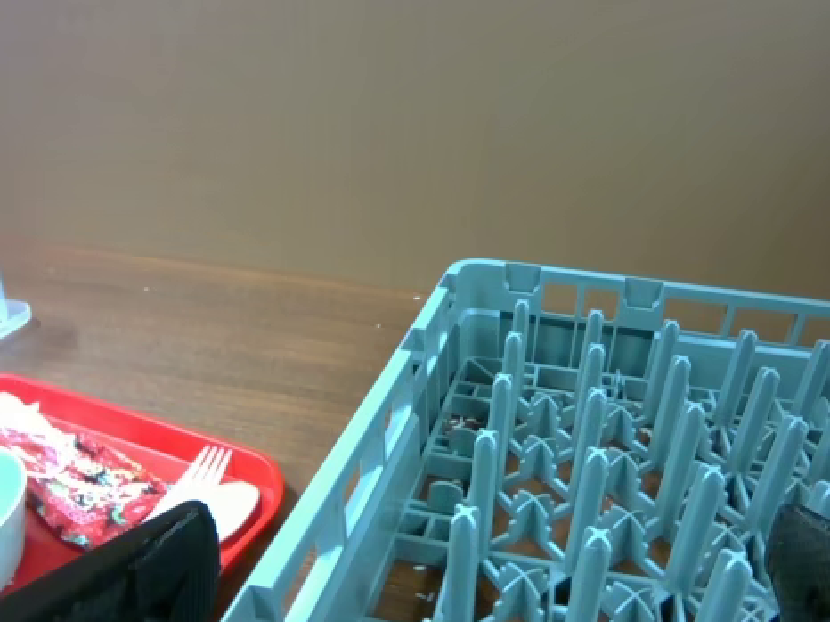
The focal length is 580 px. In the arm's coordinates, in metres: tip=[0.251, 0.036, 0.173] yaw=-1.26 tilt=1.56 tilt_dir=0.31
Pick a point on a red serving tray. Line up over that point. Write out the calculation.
Red serving tray: pixel (161, 444)
Going straight down, the gripper lands: below the image
Gap right in the image ≈ -0.207 m
Gap up in the image ≈ 0.232 m
Image right, in the arm's axes = (cos(yaw), sin(yaw)) = (cos(-1.26), sin(-1.26)) = (0.306, -0.952)
Image up, in the arm's axes = (-sin(yaw), cos(yaw)) = (0.952, 0.306)
Move = gap right · image right + gap up · image up = -0.207 · (0.306, -0.952) + 0.232 · (0.952, 0.306) = (0.158, 0.268) m
New position = tip + move = (0.251, 0.036) + (0.158, 0.268) = (0.409, 0.304) m
Distance to move = √(0.158² + 0.268²) = 0.311 m
Lined up before the move (within 0.02 m)? 0.311 ≥ 0.02, so no
